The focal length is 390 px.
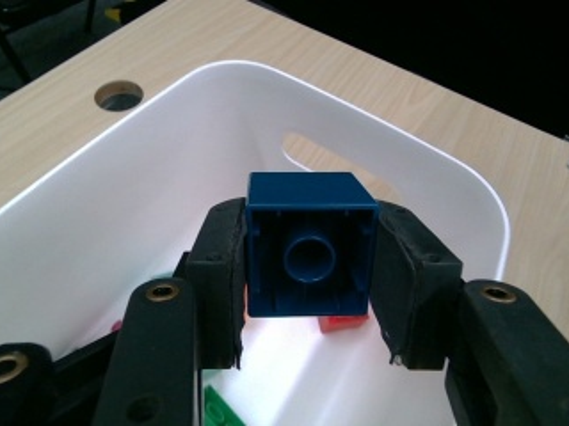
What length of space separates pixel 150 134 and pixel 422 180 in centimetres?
15.0

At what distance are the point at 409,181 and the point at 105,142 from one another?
161 millimetres

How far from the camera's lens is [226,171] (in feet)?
0.914

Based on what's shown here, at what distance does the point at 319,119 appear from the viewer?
225mm

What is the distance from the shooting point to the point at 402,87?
1.533ft

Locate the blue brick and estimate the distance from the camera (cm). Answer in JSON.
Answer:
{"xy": [308, 247], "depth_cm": 9.8}

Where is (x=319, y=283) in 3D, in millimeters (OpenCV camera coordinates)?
(9, 18, 98)

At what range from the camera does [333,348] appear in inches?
11.00

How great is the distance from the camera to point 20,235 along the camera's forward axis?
16.4cm

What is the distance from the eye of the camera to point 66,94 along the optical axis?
1.295 ft

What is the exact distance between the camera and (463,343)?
0.068 metres

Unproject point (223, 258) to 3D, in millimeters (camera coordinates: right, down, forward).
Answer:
(-12, 9, 72)

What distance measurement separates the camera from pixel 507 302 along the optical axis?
67mm

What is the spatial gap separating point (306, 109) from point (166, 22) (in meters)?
0.356

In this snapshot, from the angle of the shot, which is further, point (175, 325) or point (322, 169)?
point (322, 169)

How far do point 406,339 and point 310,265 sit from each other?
0.095 feet

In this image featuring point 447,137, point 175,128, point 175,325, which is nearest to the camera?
point 175,325

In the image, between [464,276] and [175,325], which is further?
[464,276]
